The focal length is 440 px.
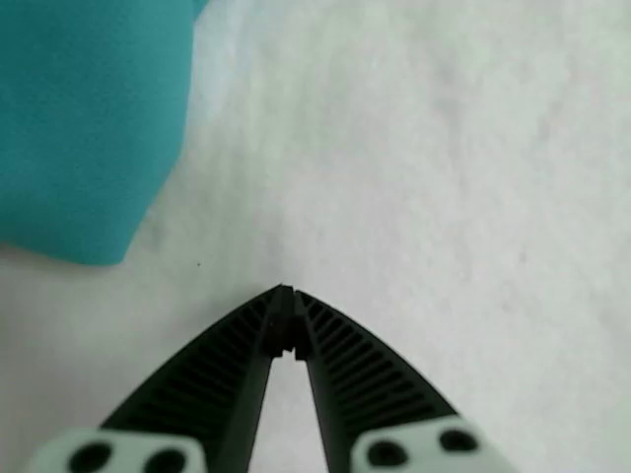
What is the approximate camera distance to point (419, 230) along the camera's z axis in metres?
0.131

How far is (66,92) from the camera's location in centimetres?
9.6

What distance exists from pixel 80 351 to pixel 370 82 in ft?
0.403

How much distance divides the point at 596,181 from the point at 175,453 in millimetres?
126

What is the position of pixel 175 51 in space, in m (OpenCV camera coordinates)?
(-0.032, -0.042, 0.103)

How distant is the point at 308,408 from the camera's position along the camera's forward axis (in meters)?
0.143

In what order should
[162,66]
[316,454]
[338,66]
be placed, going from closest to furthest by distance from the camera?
[162,66] → [338,66] → [316,454]

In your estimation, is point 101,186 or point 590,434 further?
point 590,434

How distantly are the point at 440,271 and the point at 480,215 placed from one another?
0.066 ft

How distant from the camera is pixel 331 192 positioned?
5.16 inches

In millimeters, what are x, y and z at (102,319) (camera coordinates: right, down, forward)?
(-68, 27, 142)

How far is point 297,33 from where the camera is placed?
4.90 inches

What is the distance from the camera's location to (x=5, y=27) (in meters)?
0.088

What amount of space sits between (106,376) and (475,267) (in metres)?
0.121

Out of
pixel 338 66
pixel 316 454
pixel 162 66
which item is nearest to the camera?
pixel 162 66

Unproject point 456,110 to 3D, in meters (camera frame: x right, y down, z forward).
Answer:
(0.040, -0.035, 0.125)

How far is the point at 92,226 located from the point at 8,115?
0.033 m

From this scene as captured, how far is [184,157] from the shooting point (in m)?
0.132

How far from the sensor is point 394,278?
13.4cm

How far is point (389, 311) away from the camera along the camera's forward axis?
13.6 cm
